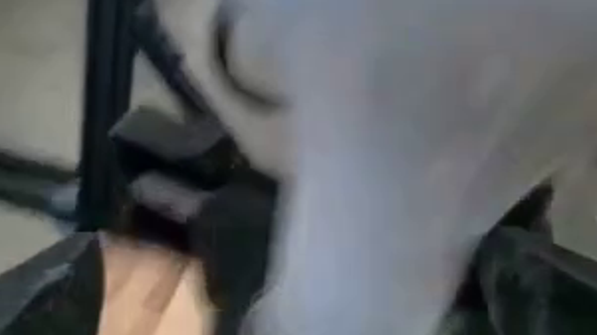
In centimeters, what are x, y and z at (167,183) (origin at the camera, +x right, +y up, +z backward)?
(-3.7, -0.4, -18.0)

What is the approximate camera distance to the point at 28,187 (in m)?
0.639

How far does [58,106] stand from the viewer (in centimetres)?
210.9

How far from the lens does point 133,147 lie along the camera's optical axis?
174 millimetres

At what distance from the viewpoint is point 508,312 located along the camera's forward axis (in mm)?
102

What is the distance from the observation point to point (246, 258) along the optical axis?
15.7 centimetres

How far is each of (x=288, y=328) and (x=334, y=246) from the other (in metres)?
0.021

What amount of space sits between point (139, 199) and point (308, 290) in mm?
95

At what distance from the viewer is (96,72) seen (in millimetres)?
541

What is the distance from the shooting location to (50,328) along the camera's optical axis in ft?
0.269

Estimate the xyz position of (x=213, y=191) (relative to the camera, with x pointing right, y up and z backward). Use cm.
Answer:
(-2.4, -0.7, -17.8)

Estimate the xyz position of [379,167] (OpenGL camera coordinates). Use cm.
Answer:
(1.1, 0.0, -9.2)

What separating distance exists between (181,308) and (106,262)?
0.091 meters

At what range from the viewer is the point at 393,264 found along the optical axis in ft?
0.334

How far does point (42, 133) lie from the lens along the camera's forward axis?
1947mm

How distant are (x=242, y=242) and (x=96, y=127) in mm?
444
